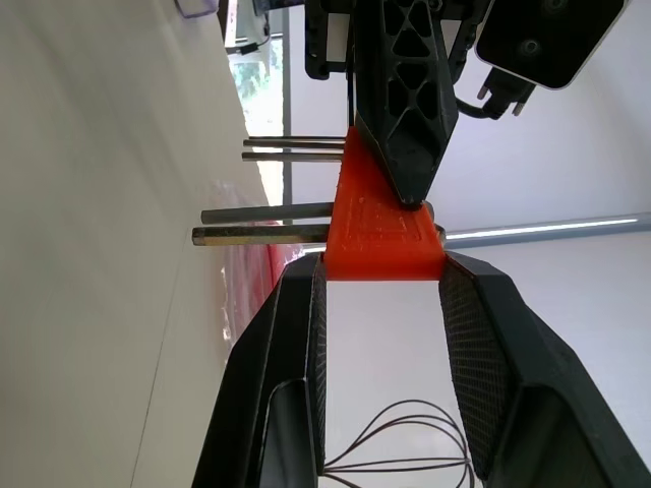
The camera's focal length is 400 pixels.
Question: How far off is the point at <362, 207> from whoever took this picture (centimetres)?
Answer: 10.1cm

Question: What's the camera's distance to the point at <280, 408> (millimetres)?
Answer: 60mm

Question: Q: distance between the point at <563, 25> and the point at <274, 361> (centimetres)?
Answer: 14.5cm

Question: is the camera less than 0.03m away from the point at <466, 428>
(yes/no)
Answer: No

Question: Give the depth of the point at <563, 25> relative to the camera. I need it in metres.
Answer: 0.132m

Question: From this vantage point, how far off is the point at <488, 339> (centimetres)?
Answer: 6.6cm

